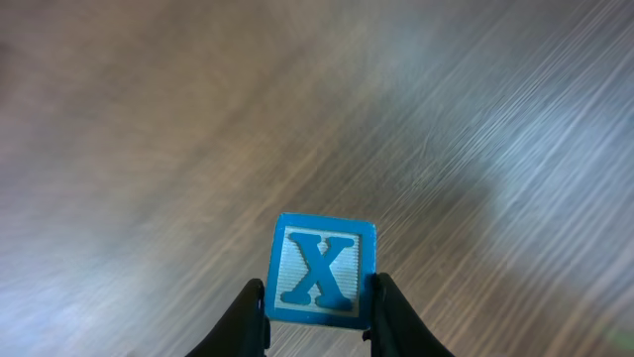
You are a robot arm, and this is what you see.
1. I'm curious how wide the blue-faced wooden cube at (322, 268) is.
In reality, the blue-faced wooden cube at (322, 268) is 3.0 centimeters wide.
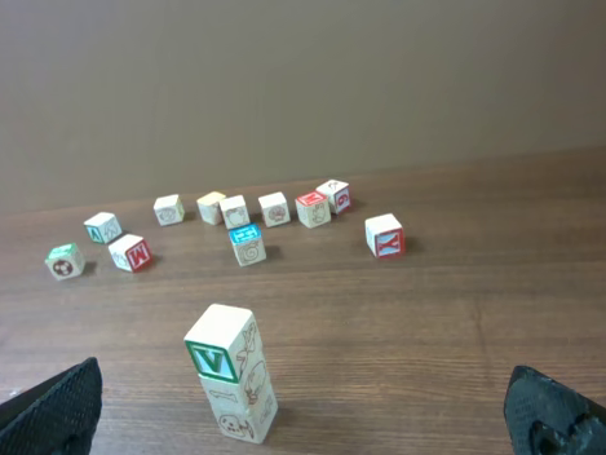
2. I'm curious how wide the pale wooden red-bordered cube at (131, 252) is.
In reality, the pale wooden red-bordered cube at (131, 252) is 4.1 centimeters wide.
